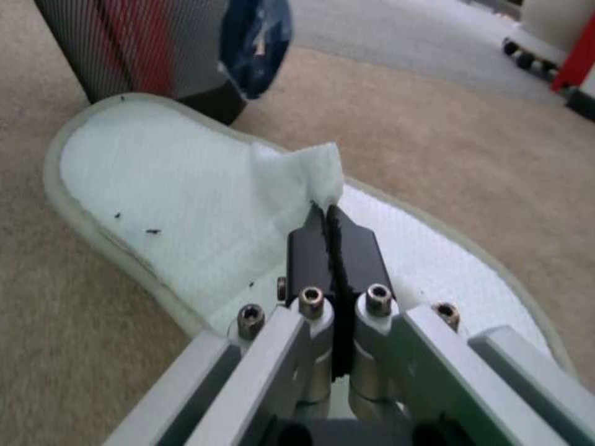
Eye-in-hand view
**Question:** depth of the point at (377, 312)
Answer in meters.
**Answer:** 0.089

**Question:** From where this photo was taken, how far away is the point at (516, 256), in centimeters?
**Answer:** 35.7

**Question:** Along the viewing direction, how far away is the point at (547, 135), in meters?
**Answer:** 0.727

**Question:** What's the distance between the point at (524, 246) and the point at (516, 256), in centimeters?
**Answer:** 3.1

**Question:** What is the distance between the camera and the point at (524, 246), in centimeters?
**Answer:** 37.5

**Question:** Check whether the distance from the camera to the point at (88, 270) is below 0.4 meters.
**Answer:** Yes

